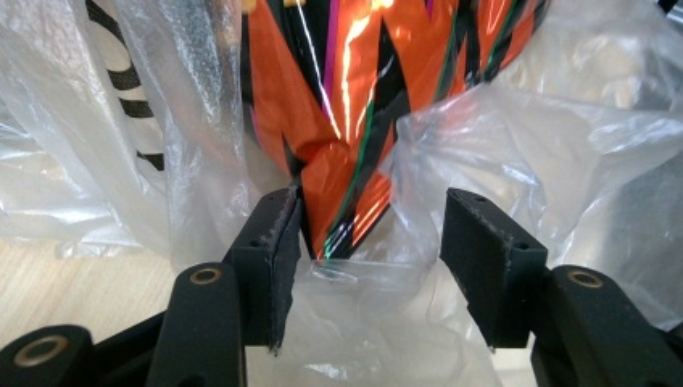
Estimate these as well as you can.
farther item, point (x=186, y=153) vs the chips bag near (x=337, y=121): Point (x=186, y=153)
point (x=564, y=33) depth (from camera): 17 cm
the chips bag near (x=337, y=121)–point (x=186, y=153) distance: 6 cm
point (x=113, y=292) distance from lens: 13 cm
farthest of point (x=147, y=189) and point (x=205, y=265): Point (x=147, y=189)
